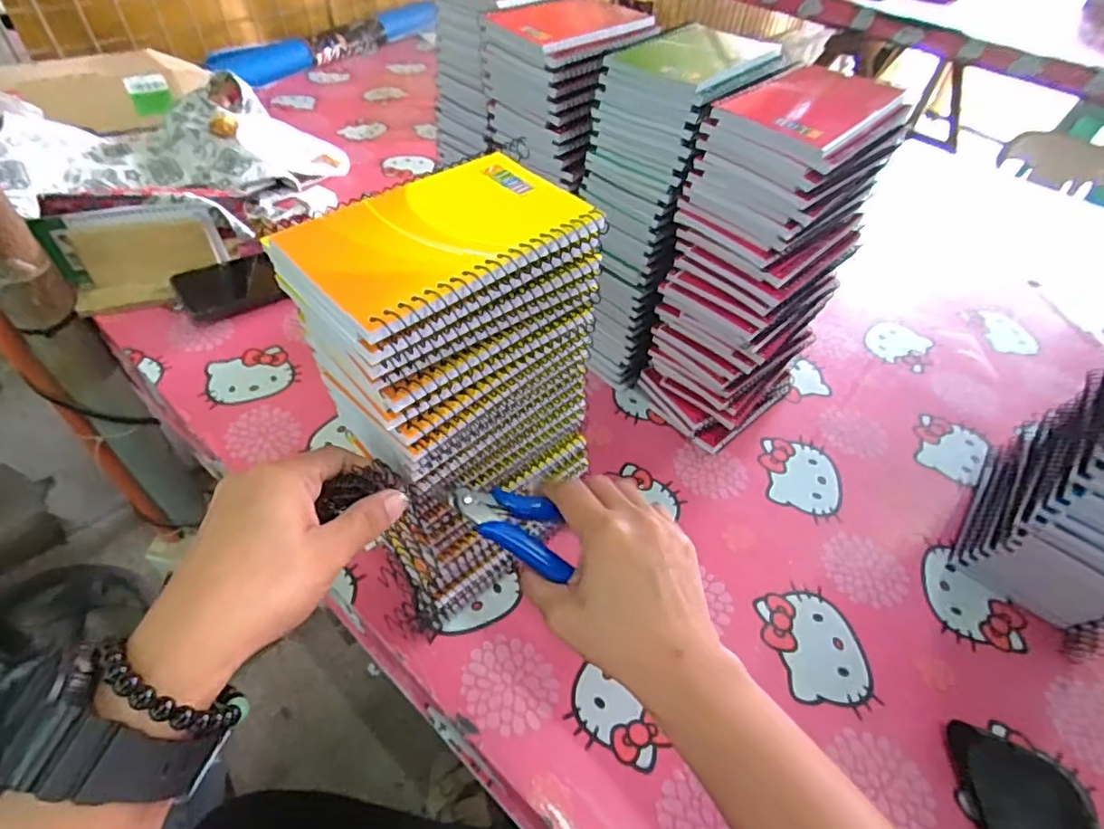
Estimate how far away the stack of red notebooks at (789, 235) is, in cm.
49.3
